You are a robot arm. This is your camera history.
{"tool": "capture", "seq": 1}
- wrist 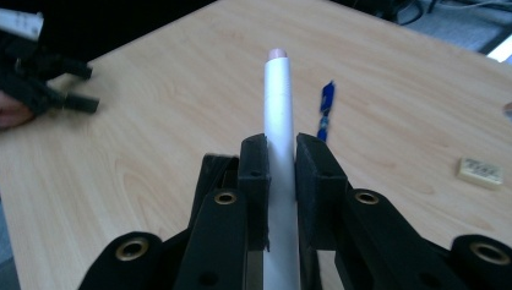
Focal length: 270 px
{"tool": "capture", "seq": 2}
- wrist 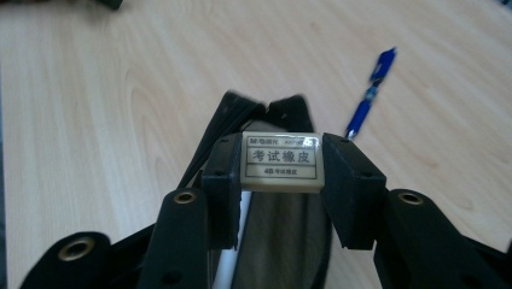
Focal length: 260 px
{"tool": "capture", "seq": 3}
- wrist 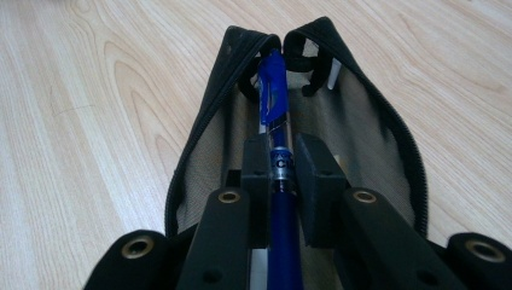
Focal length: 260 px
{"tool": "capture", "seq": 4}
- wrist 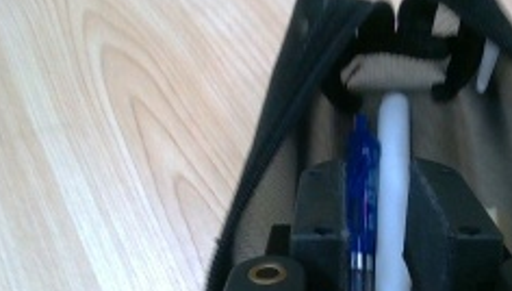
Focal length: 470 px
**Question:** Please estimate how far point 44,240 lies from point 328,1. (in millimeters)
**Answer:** 151 mm.

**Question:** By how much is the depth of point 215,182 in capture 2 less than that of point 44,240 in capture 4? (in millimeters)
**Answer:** 134 mm.

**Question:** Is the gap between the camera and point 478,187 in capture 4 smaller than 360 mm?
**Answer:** Yes.

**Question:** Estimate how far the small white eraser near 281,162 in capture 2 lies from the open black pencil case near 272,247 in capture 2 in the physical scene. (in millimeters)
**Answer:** 121 mm.

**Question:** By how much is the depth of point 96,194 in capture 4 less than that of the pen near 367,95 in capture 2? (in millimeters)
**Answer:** 48 mm.

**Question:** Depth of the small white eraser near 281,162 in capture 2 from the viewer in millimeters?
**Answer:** 103 mm.

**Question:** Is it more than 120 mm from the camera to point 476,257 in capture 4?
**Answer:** No.

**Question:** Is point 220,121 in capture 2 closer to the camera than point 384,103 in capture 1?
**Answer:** Yes.

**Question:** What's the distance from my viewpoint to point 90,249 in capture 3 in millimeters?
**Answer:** 163 mm.

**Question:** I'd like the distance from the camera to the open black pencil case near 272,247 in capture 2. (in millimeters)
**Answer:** 200 mm.

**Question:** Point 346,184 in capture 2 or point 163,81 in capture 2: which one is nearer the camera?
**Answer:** Point 346,184 in capture 2.

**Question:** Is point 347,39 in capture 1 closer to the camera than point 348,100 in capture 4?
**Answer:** No.

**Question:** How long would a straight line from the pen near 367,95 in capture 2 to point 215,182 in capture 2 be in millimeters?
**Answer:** 232 mm.

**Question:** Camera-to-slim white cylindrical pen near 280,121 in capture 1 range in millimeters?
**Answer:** 102 mm.

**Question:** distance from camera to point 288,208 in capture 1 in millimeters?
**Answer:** 89 mm.

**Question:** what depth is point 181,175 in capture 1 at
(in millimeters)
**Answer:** 302 mm.

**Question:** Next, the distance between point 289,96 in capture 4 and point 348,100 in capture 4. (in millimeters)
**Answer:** 77 mm.

